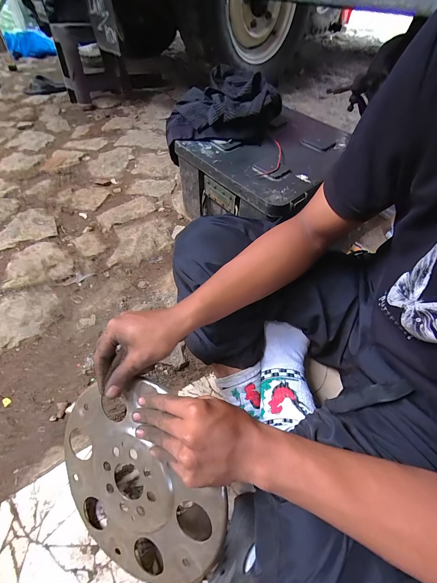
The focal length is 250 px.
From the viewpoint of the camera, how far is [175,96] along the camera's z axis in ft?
4.95

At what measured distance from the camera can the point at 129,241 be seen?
2.414 ft

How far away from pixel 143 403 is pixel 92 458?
5.61 inches

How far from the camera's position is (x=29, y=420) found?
0.46 metres

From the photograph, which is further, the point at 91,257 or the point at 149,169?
the point at 149,169

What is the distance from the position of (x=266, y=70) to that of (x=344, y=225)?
151.3 cm

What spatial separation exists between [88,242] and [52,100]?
3.999ft

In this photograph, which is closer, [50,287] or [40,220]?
[50,287]

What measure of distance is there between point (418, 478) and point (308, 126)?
0.77m

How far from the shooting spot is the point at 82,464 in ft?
1.23

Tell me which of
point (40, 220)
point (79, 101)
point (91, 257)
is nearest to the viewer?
point (91, 257)

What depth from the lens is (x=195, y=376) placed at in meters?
0.52

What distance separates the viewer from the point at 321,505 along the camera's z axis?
0.24 m

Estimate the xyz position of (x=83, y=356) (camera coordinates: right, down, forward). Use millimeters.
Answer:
(-287, 138, 530)

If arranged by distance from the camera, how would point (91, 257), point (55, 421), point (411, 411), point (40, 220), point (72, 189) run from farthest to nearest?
point (72, 189) → point (40, 220) → point (91, 257) → point (55, 421) → point (411, 411)

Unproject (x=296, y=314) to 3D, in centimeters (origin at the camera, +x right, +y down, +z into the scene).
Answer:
(13.7, 4.0, 43.8)

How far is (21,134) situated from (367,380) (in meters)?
1.57

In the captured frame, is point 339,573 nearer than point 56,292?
Yes

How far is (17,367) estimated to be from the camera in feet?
1.70

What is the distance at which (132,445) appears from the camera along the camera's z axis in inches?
12.91

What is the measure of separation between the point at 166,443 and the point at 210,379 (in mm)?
240

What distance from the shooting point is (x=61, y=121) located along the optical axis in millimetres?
1227

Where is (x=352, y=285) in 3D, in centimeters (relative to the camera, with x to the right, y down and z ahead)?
(23.0, -1.0, 43.1)
